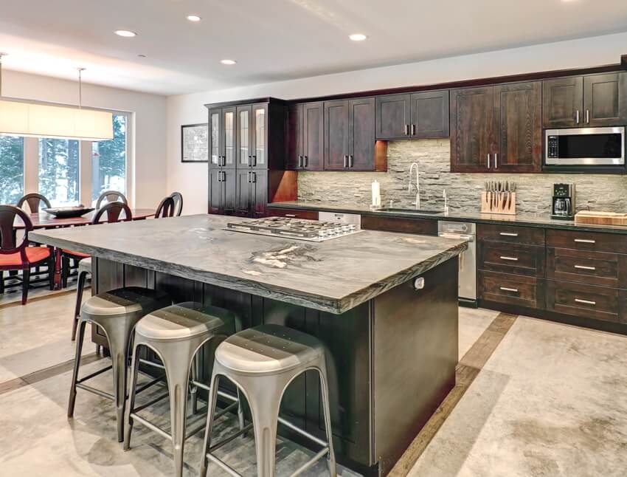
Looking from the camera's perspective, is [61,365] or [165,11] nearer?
[61,365]

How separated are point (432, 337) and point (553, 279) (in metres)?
2.16

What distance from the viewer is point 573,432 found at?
2.27 m

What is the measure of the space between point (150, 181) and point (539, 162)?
5.99 m

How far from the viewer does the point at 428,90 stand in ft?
15.5

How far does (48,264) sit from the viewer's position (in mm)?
5012

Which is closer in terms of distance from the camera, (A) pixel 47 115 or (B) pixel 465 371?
(B) pixel 465 371

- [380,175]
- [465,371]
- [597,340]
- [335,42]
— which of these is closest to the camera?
[465,371]

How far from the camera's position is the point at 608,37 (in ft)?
13.6

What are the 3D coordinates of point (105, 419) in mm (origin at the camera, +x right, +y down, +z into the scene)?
(-1081, 939, 2357)

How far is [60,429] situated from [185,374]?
2.96 feet

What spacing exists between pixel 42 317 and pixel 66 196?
316 centimetres

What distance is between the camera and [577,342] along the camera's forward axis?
3.51m

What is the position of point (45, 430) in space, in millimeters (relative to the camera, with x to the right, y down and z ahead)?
(-1326, 950, 2240)

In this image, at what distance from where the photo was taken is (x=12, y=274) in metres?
5.37

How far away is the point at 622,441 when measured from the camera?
219 cm

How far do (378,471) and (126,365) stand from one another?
1.29 m

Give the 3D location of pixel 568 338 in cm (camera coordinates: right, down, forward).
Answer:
(203, 80, 360)

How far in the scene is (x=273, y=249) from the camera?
2283 millimetres

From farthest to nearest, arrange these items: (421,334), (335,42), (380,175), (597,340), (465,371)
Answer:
(380,175) → (335,42) → (597,340) → (465,371) → (421,334)

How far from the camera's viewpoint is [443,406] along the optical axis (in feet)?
8.24

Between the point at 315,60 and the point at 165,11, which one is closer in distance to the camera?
the point at 165,11

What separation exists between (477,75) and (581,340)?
2844 mm
